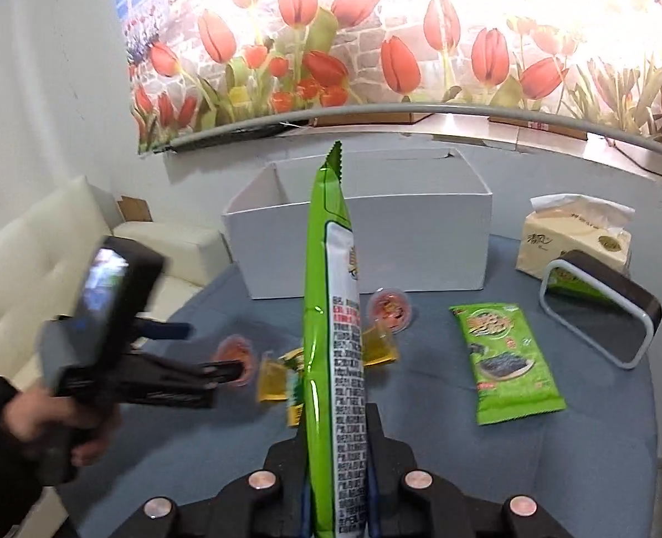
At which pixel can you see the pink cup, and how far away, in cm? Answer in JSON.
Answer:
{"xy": [235, 351], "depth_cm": 31.3}

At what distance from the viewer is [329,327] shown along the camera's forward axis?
3.35 inches

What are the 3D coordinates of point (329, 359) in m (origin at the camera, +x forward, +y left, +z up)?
(0.082, 0.000, -0.022)

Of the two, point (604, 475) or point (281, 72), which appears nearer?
point (604, 475)

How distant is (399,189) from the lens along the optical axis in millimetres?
520

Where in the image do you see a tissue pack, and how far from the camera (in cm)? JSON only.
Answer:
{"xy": [574, 237], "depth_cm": 30.8}

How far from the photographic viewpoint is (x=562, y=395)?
0.23 metres

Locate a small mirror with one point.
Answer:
(603, 315)

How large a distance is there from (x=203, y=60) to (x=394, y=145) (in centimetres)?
44.9

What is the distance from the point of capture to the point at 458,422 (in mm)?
239

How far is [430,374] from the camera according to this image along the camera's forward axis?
285 mm

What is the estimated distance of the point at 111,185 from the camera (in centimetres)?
120.5

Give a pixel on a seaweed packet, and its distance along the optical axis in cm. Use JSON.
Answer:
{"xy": [508, 364], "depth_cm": 25.7}

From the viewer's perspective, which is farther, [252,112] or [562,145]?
[252,112]

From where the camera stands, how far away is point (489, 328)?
0.985ft

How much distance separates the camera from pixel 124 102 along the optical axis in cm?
88.9

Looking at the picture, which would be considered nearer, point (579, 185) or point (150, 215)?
point (579, 185)

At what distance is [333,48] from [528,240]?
43.5cm

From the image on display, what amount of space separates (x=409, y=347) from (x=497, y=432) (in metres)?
0.12

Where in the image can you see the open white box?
(358,232)

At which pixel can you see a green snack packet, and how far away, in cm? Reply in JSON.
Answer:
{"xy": [332, 276], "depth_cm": 9.2}

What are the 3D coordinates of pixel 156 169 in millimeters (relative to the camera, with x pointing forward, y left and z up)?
(982, 563, 344)

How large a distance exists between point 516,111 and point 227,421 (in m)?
0.56
